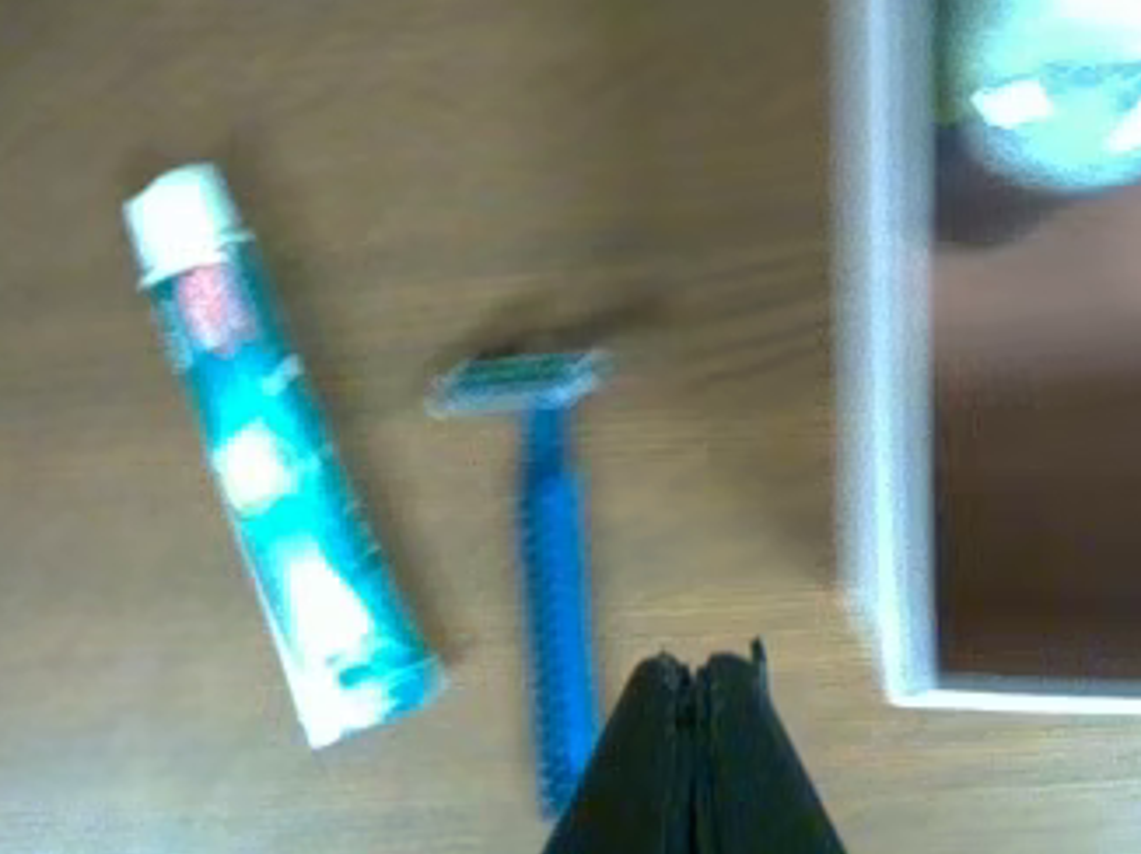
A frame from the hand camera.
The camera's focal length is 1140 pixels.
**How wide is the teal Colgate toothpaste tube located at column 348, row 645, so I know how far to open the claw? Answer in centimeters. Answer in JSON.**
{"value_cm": 3.0}

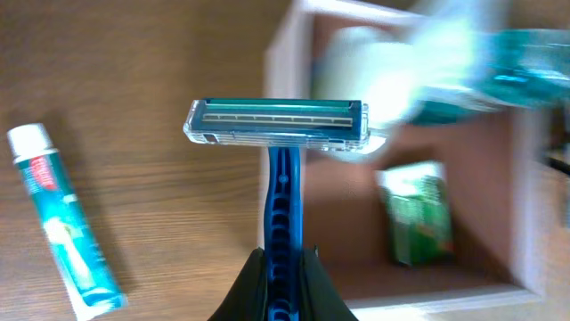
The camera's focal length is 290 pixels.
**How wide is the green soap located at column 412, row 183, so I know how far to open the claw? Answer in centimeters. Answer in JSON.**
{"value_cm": 5.6}

